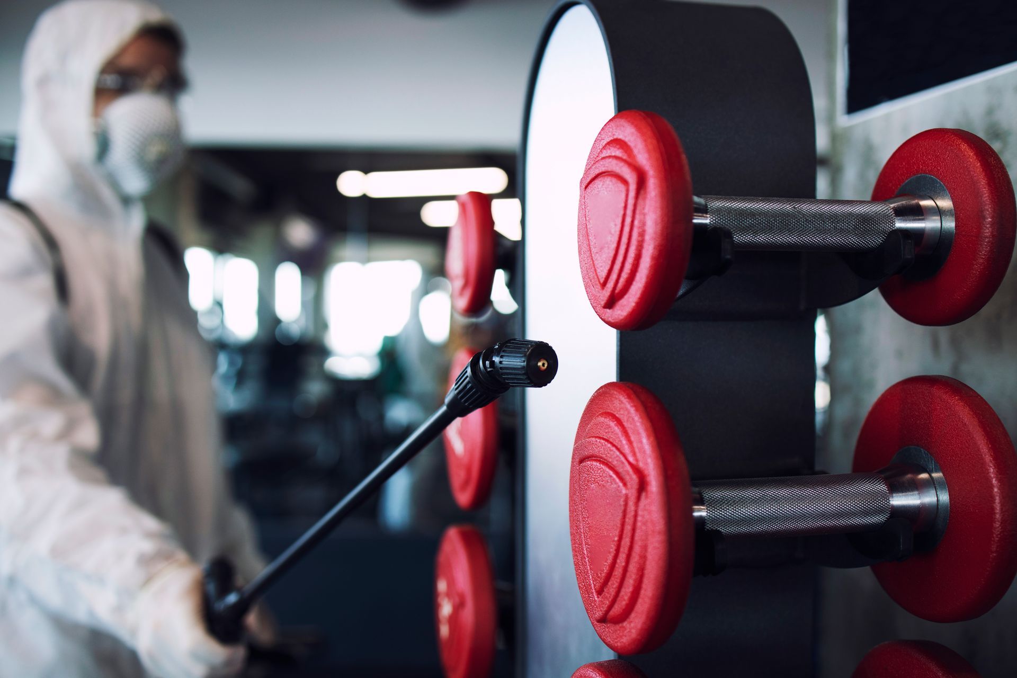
Operator: Estimate the distance from the camera to the chrome knurled dumbbell handle at (x=819, y=222).
a) 4.334 metres b) 1.104 metres c) 0.557 metres d) 2.187 metres
Robot: c)
Operator: Work out how far the fluorescent light strip at (x=421, y=183) is from the chrome knurled dumbbell handle at (x=819, y=222).
a) 7.705 metres b) 4.339 metres
Robot: b)
Operator: Could you check which is nearer to the camera, the red dumbbell at (x=470, y=447) or pixel (x=668, y=564)?
a) pixel (x=668, y=564) b) the red dumbbell at (x=470, y=447)
Robot: a)
Operator: Give an estimate of the distance between the red rubber dumbbell head at (x=630, y=518) and the white respirator mask at (x=140, y=142).
a) 0.867 metres b) 0.520 metres
Robot: a)
